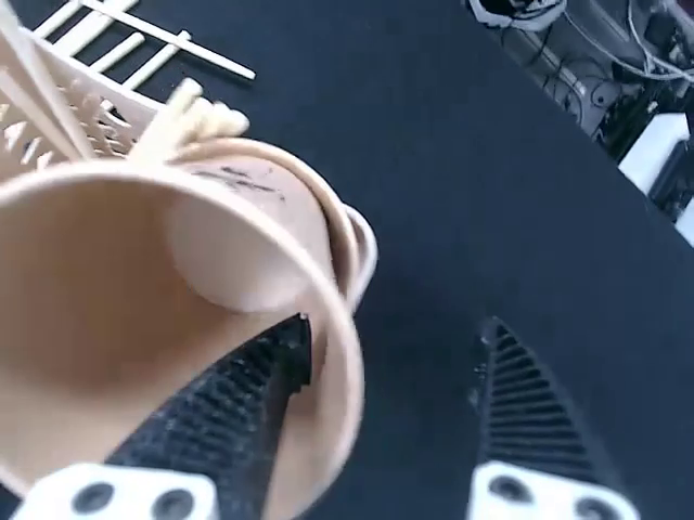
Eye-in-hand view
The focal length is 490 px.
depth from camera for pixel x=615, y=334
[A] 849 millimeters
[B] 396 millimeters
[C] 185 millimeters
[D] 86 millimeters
B

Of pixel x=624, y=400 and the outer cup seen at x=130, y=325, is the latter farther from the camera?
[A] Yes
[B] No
B

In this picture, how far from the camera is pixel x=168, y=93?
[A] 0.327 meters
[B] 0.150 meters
A

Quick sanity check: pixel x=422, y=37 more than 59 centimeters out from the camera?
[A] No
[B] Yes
A

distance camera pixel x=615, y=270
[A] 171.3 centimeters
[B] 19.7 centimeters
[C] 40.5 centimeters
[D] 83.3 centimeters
C

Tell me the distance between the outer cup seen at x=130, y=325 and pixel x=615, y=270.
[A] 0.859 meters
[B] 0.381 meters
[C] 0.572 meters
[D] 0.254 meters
B

